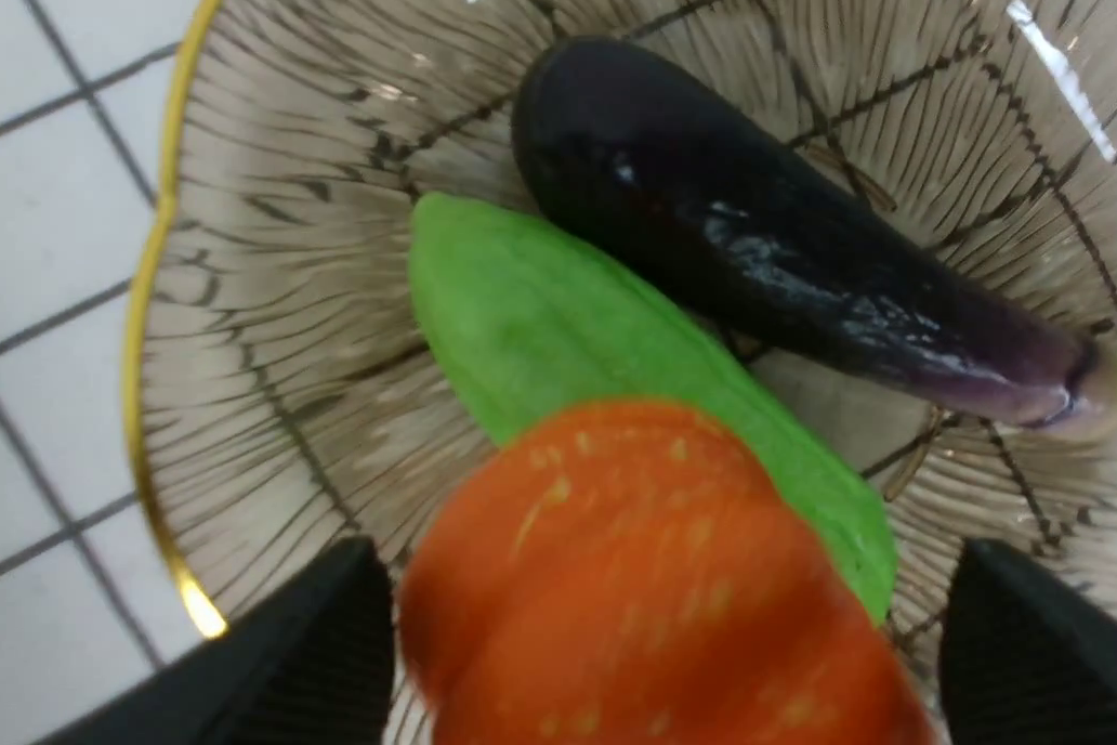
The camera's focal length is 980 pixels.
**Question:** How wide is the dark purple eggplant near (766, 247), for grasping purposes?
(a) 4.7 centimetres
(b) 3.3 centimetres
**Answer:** (b) 3.3 centimetres

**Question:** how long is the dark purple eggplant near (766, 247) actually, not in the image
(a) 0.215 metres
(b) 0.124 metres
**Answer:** (b) 0.124 metres

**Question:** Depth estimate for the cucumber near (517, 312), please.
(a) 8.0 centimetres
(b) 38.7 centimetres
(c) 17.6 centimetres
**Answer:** (c) 17.6 centimetres

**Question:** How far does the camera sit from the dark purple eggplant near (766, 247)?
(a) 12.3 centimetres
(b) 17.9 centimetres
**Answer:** (b) 17.9 centimetres

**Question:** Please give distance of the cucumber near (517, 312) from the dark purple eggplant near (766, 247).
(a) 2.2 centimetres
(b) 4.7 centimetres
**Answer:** (b) 4.7 centimetres

